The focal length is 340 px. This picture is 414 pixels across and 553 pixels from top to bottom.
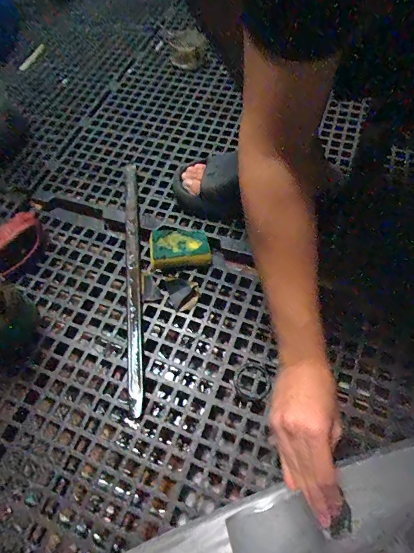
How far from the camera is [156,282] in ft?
1.79

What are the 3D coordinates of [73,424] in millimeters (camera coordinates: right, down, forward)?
(-180, 200, 455)

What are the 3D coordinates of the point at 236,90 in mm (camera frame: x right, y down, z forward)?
(31, -196, 356)

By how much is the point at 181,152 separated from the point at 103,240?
25.9 centimetres

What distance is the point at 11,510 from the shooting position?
1.361 feet

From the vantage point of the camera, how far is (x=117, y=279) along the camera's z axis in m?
0.56

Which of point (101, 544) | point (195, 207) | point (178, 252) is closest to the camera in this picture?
point (101, 544)

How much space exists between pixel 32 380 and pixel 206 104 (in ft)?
1.40

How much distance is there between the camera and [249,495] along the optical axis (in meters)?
0.40

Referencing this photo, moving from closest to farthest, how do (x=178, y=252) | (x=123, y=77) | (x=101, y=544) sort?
(x=101, y=544) < (x=178, y=252) < (x=123, y=77)

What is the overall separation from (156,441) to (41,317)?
26.3 centimetres

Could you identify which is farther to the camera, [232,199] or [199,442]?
[232,199]

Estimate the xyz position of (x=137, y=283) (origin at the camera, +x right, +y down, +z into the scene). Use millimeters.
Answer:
(-114, 11, 551)

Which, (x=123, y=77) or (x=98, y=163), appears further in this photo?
(x=123, y=77)

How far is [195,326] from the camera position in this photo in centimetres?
51.2

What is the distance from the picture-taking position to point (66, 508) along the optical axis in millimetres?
418

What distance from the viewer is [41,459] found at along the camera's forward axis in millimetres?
439

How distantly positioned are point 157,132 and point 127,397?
1.815 feet

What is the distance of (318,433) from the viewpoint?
0.33 meters

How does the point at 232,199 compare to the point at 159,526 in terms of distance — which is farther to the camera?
the point at 232,199

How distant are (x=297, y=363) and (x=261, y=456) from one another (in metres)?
0.14

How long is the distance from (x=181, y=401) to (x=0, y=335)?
278mm

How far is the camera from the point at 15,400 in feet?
1.53
